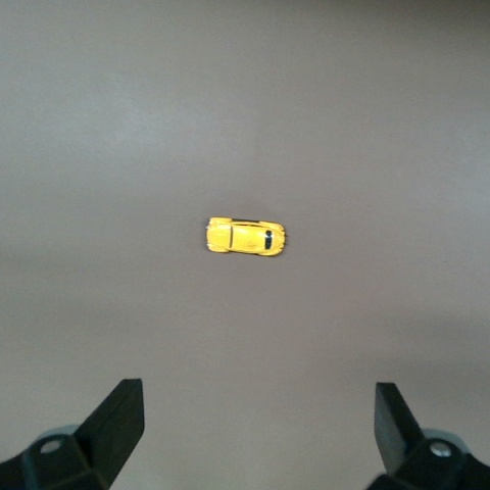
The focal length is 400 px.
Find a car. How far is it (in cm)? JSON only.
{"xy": [246, 236], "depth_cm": 52.8}
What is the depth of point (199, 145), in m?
0.546
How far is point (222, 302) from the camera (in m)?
0.572
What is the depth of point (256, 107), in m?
0.538
